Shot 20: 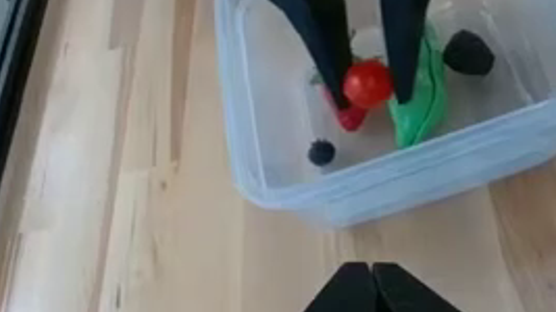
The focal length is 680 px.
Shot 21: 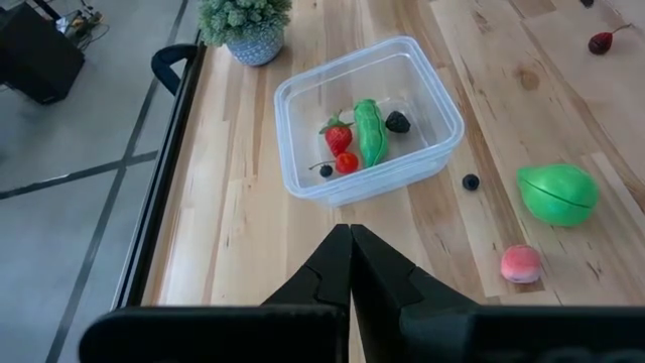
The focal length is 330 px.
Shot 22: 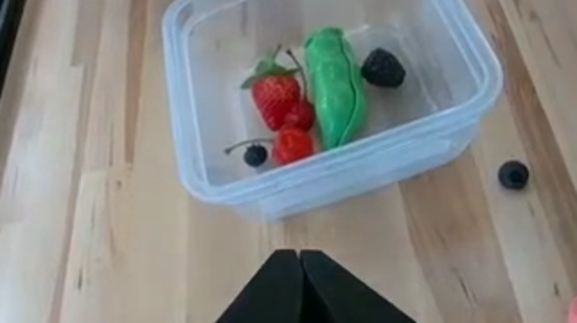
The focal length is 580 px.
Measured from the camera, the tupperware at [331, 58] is 368 millimeters away.
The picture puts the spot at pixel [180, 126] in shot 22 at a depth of 323 millimeters.
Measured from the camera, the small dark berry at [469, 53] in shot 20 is 357 millimeters away.
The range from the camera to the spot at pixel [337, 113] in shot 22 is 348 millimeters.
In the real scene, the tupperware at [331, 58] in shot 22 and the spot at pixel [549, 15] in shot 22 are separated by 137 millimeters, point to point.
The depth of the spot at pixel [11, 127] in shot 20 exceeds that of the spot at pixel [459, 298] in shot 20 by 193 millimeters.
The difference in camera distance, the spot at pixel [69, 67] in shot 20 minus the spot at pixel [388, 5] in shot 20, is 205 millimeters.
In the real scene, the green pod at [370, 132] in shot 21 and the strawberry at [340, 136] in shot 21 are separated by 36 millimeters, point to point.
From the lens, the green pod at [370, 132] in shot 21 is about 350 millimeters away.
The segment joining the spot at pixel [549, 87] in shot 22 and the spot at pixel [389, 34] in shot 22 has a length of 109 millimeters.
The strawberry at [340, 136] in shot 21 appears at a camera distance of 366 millimeters.
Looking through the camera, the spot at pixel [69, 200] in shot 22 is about 402 millimeters away.
